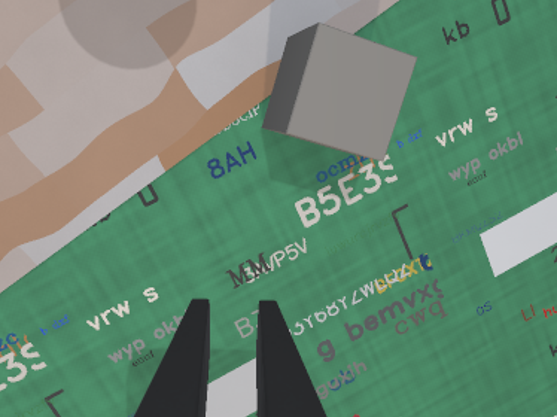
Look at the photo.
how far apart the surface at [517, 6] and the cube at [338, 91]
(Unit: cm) 12.9 centimetres
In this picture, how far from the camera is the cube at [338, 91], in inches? 7.4 inches
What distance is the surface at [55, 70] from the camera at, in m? 0.197 metres
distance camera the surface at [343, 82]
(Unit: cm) 18.7 centimetres
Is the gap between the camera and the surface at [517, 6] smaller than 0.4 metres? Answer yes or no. Yes
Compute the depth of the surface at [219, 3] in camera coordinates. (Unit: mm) 209 millimetres
